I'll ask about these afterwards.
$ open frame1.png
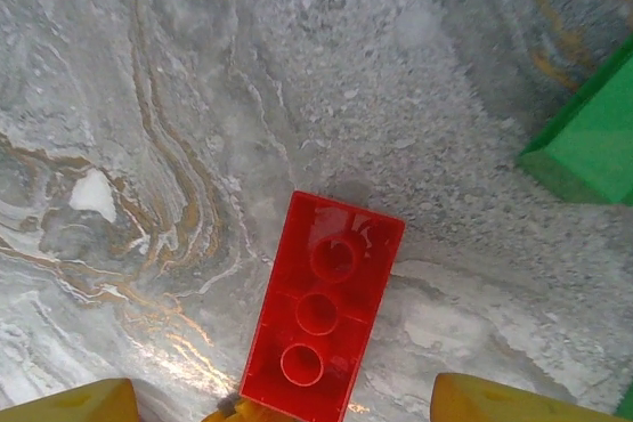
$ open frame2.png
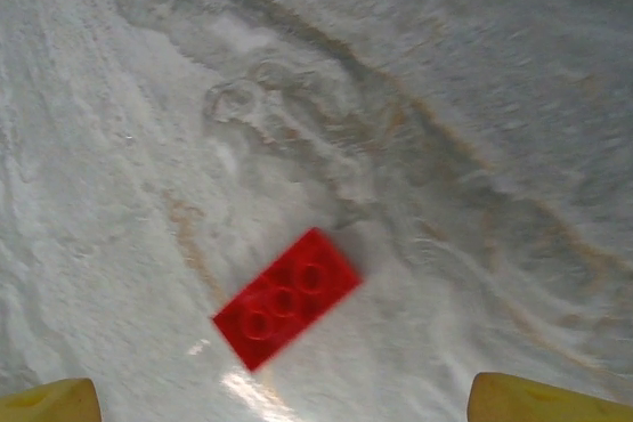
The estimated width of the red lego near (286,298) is 0.031 m.
